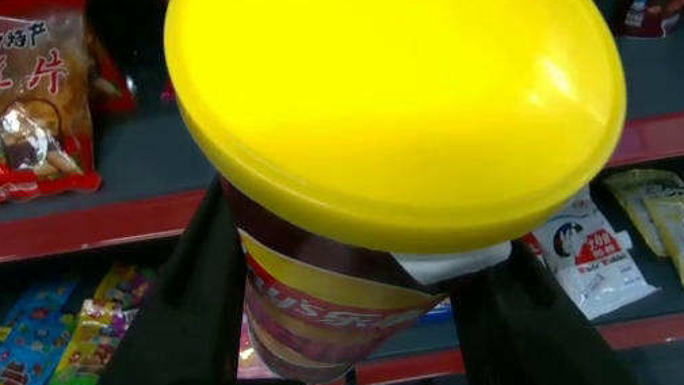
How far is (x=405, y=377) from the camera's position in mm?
699

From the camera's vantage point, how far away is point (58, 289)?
2.741 ft

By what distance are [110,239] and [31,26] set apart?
0.256m

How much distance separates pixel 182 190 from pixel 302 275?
342 millimetres

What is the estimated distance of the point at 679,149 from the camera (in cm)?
41.9

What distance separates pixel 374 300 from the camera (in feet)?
0.305

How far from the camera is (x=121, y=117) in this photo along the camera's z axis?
522mm

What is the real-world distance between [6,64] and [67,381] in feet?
1.749

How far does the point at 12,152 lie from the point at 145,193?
0.147 metres

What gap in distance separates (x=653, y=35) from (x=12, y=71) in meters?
0.688

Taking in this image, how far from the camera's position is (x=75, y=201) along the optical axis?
409 mm

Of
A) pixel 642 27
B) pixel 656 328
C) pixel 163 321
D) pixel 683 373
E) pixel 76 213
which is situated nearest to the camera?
pixel 163 321

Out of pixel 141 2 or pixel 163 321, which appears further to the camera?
pixel 141 2

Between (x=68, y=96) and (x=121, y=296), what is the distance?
0.495 m

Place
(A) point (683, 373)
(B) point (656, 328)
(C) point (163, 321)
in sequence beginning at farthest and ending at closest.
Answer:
1. (A) point (683, 373)
2. (B) point (656, 328)
3. (C) point (163, 321)

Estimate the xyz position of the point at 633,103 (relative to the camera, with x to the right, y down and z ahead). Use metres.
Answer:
(0.270, -0.082, 0.423)

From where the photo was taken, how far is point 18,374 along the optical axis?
28.18 inches

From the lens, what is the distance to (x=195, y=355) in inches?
3.08

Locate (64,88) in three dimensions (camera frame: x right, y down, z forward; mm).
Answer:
(-289, -108, 436)

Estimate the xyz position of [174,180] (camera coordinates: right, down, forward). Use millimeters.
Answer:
(-161, -10, 413)

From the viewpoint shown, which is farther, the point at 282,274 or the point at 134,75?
the point at 134,75

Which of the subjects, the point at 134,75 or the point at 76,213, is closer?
the point at 76,213

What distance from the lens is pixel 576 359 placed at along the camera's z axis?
0.084 meters
